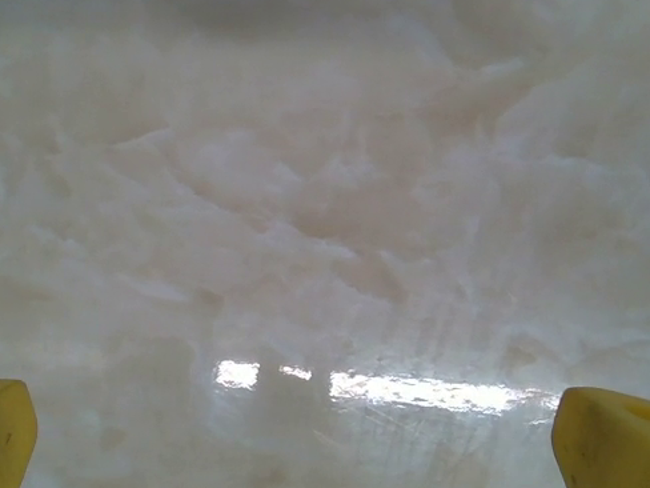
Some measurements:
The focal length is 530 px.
The surface at (610, 116) and the surface at (116, 274) are 19 centimeters apart.
Of the two, the surface at (518, 227) and the surface at (1, 434), the farther is the surface at (518, 227).
From the viewpoint of this photo, the surface at (116, 274) is 20 centimeters away.
The depth of the surface at (473, 51) is 18 centimeters.
The range from the camera to the surface at (610, 116) is 18 centimeters.
The distance of the surface at (473, 51) from the surface at (144, 388) is about 18 centimeters.
